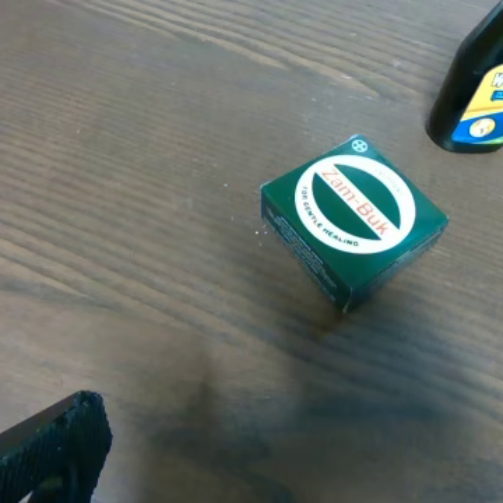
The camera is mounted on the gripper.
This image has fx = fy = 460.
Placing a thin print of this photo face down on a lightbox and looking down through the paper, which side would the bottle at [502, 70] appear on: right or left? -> Left
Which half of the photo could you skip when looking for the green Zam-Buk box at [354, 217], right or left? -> Left
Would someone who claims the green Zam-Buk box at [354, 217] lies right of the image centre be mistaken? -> No
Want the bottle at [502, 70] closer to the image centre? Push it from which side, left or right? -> Right
